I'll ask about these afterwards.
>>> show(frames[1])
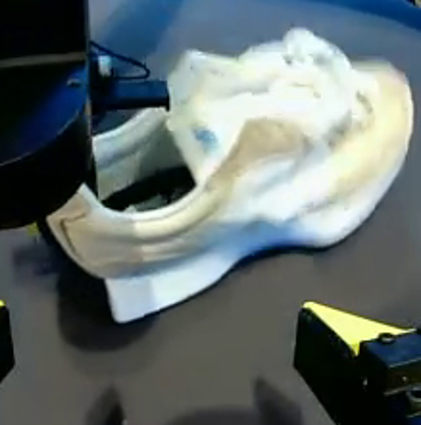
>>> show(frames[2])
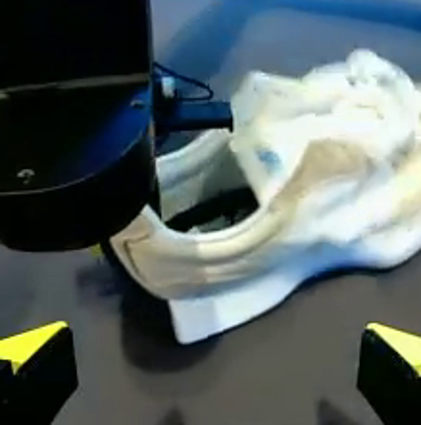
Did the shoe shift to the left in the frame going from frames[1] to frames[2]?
No.

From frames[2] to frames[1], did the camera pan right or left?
Right.

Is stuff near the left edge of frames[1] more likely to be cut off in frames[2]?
No.

